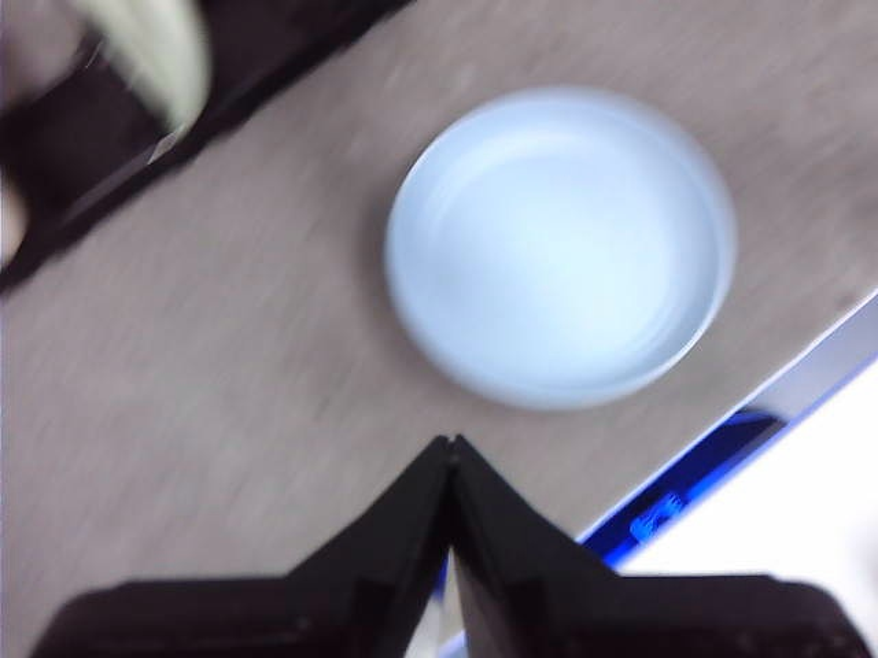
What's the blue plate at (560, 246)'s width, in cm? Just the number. 20.1
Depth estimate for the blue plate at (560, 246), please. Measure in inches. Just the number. 15.2
